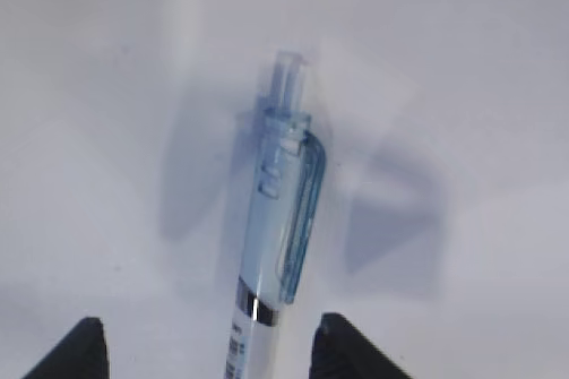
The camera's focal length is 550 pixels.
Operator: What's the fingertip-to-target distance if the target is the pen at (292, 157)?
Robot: 45 mm in a straight line.
